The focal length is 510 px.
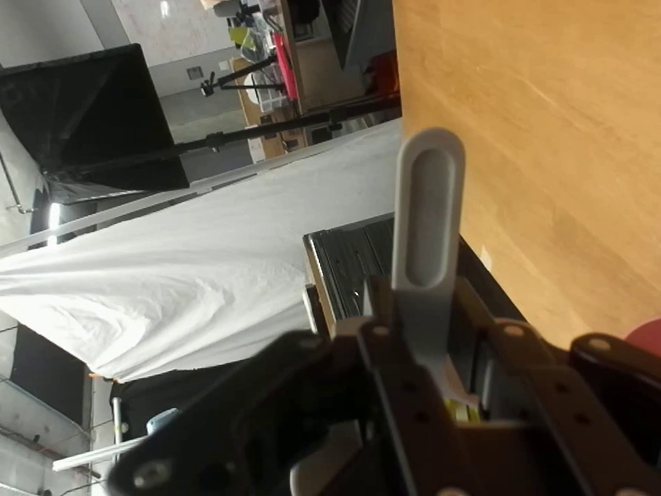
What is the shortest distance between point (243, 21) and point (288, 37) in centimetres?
75.4

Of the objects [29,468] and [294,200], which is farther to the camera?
[29,468]

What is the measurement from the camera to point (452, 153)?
140 millimetres

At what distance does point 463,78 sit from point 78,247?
1.859 m

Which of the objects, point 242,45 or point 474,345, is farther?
point 242,45

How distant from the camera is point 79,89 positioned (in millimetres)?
1228

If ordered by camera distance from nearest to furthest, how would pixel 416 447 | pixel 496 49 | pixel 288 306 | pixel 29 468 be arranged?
pixel 416 447 → pixel 496 49 → pixel 288 306 → pixel 29 468

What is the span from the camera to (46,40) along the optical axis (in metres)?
5.371

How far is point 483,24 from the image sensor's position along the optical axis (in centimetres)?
41.3

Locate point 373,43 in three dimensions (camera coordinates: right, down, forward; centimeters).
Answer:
(19.1, -91.1, 226.2)

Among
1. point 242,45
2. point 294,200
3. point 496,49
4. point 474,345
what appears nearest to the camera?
point 474,345

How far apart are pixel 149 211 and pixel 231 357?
3.697 feet

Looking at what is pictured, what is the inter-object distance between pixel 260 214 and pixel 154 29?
13.988 feet

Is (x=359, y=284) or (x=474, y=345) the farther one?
(x=359, y=284)

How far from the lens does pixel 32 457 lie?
4.636 metres

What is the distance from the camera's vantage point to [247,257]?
2.162 metres

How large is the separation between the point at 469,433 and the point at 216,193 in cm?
185.2

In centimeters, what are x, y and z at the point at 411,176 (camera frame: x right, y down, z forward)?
(2.3, -2.0, 14.4)

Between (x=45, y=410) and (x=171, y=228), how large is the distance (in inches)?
161.96

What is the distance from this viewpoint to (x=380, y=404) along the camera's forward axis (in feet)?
0.309

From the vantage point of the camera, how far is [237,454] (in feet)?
0.288

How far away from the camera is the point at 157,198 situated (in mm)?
1932

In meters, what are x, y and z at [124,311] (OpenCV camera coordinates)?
(-0.953, 0.296, 2.329)
